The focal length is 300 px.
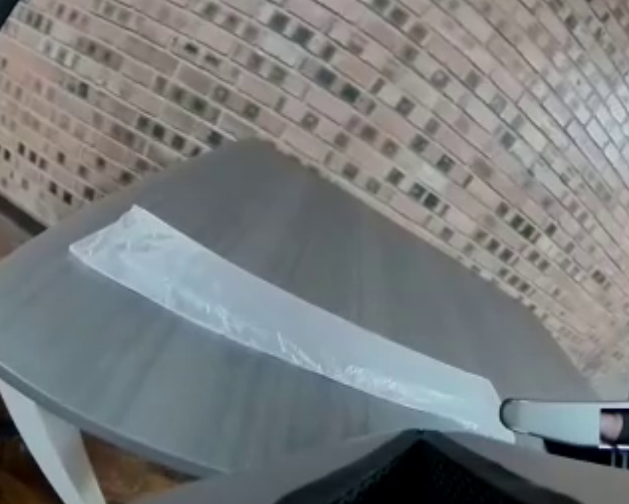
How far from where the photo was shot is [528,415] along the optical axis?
166 millimetres

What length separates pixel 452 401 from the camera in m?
0.328

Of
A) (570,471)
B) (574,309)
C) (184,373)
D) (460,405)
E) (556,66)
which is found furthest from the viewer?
(574,309)

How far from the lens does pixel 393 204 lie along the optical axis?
35.71 inches

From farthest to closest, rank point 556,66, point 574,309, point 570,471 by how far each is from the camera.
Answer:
point 574,309 → point 556,66 → point 570,471

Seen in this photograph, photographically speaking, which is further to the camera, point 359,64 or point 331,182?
point 331,182

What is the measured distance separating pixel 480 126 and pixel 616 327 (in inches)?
54.31

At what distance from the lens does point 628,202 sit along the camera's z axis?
0.747 m

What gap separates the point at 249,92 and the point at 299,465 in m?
0.911

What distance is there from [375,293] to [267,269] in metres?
0.183

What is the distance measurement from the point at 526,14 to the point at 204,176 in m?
0.920

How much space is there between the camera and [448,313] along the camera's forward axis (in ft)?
1.847

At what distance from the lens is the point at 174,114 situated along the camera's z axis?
0.873 metres

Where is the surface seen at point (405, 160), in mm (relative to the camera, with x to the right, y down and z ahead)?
(251, -274, 842)

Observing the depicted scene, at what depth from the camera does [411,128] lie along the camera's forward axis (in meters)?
0.800

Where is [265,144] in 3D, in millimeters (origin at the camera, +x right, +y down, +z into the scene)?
(-143, -294, 854)

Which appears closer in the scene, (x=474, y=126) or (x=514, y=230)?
(x=474, y=126)

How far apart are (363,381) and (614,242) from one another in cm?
128.7

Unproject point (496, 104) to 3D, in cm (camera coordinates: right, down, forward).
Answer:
(49.5, -45.0, 72.1)

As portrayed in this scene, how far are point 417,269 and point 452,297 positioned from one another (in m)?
0.109

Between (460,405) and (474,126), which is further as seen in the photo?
(474,126)

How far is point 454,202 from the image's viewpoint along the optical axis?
873 mm

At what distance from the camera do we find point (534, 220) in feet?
2.796
